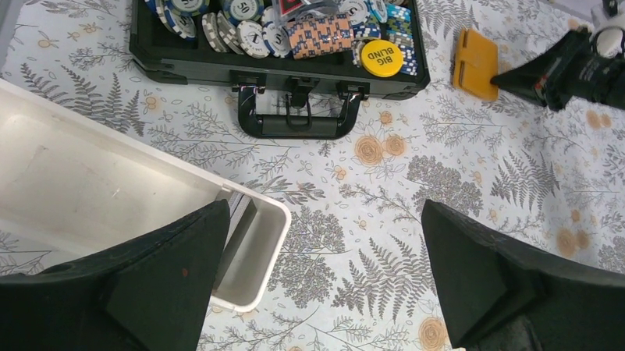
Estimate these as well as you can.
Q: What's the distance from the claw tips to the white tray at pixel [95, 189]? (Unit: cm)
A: Straight-line range from the fingertips to the white tray: 26.5 cm.
